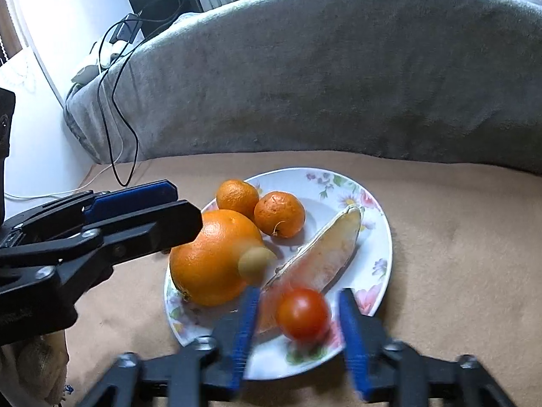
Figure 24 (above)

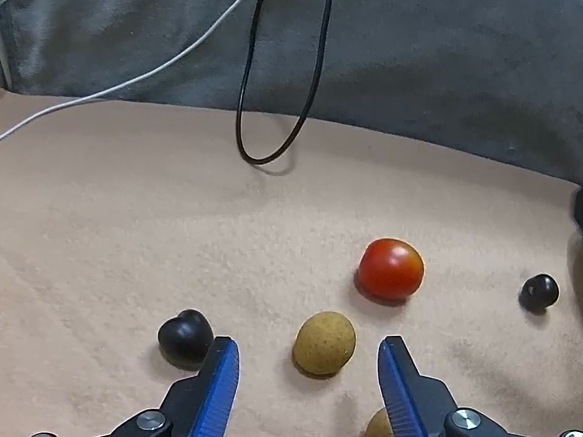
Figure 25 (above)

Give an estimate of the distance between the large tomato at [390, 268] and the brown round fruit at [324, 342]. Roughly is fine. 5 cm
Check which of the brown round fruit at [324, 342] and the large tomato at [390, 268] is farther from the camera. the large tomato
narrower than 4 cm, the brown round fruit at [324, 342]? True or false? true
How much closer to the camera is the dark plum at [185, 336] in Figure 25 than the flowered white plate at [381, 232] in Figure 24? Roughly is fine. 2 cm
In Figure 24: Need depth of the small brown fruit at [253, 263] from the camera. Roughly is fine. 16 cm
